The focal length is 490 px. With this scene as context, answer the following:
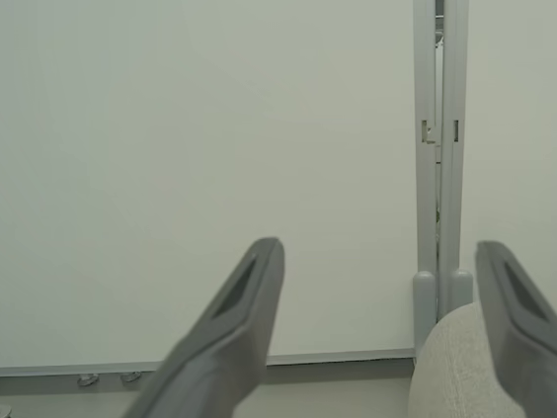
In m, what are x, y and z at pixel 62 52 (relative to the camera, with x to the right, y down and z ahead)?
(-0.318, -0.233, 0.778)

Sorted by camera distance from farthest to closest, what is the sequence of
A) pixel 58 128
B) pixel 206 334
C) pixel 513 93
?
pixel 58 128 → pixel 513 93 → pixel 206 334

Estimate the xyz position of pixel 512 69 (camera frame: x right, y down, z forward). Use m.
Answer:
(0.352, -0.212, 0.687)

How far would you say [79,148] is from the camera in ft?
2.70

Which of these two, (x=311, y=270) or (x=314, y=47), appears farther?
(x=311, y=270)

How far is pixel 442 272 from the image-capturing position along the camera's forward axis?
2.621 ft

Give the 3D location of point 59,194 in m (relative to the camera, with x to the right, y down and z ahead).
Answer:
(-0.353, -0.024, 0.855)

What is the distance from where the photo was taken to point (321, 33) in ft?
2.35

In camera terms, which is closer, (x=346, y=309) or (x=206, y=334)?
(x=206, y=334)

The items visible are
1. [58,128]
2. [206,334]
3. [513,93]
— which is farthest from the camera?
[58,128]

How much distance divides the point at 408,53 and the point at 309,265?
38.2 cm

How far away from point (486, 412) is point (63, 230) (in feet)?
2.44

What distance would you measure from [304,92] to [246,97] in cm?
9.0

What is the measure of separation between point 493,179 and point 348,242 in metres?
0.26

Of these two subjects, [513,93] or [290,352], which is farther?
[290,352]

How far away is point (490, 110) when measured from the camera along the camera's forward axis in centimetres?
71.0

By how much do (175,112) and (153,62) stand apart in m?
0.08

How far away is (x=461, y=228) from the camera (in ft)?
2.53

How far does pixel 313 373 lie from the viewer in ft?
3.10

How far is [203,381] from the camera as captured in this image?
7.6 centimetres

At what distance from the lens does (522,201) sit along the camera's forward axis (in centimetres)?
74.1

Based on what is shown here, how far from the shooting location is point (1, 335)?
96.0 centimetres

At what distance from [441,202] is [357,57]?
0.877 feet
